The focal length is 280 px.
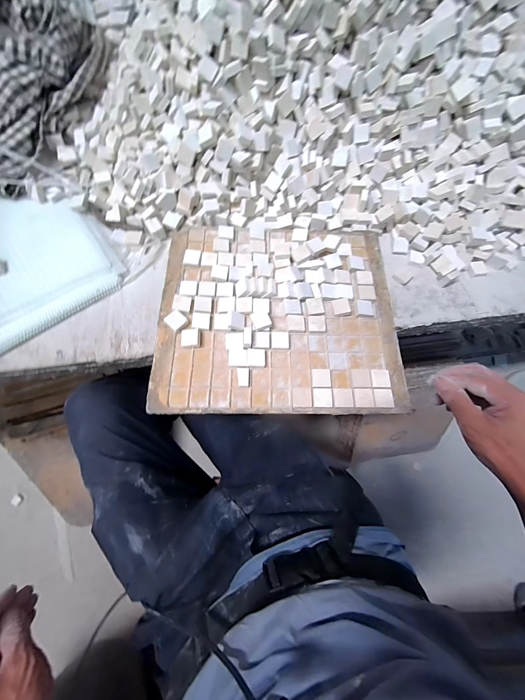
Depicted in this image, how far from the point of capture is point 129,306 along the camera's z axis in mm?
423

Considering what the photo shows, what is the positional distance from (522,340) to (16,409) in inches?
69.38

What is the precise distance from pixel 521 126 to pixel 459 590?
1.21 meters

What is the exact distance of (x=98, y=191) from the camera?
47.1 centimetres

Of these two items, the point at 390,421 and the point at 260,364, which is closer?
the point at 260,364

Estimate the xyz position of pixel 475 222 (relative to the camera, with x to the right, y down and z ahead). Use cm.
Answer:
(37.0, -22.1, 48.0)

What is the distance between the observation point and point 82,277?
42.2cm

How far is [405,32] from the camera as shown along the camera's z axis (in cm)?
43.5

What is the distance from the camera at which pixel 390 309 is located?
1.436ft

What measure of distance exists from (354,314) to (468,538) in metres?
0.91

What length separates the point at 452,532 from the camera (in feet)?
2.93

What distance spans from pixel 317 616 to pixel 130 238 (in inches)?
21.34

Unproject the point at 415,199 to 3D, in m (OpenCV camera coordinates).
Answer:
(0.263, -0.258, 0.475)

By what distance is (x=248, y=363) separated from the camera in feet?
1.27

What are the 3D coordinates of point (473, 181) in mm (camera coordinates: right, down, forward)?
(360, -287, 472)

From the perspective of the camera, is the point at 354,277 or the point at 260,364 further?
the point at 354,277

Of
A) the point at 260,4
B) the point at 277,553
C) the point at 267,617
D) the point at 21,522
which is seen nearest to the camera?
the point at 267,617

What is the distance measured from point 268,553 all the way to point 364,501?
163 mm

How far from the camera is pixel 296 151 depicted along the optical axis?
47.6cm

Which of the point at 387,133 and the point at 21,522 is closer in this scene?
the point at 387,133

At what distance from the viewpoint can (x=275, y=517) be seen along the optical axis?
388mm

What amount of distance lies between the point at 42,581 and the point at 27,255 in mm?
896

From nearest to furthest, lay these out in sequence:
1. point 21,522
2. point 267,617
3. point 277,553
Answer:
point 267,617 < point 277,553 < point 21,522
